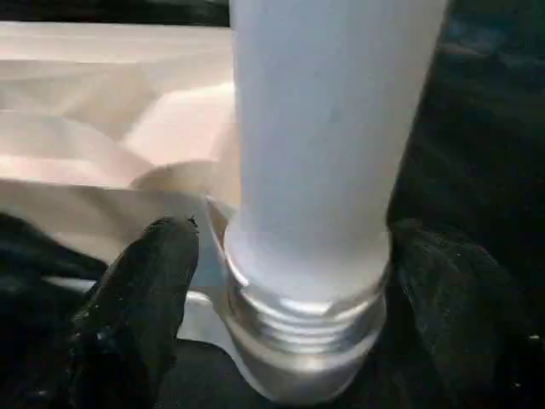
By my estimate, the point at (x=95, y=347) is 5.4 cm from the camera.
From the viewpoint of this photo, the point at (x=89, y=365) is 5.3 cm away.
